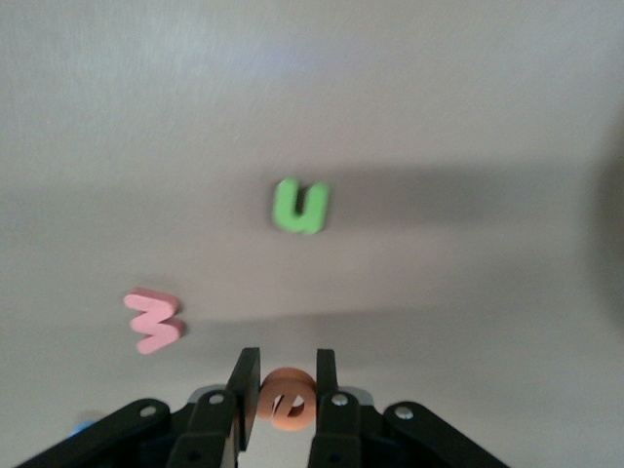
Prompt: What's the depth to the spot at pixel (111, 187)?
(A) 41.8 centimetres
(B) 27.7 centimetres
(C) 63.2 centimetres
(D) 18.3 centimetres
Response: D

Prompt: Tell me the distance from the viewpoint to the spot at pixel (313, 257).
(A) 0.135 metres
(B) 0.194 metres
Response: B

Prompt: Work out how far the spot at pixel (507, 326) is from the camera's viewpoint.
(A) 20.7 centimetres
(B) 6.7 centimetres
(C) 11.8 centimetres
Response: A

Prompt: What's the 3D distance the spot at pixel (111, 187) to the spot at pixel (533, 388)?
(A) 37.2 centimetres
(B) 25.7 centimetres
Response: B

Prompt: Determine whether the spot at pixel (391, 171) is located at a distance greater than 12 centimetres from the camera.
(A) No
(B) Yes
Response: B

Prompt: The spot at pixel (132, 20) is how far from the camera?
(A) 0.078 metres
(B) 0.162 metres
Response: B

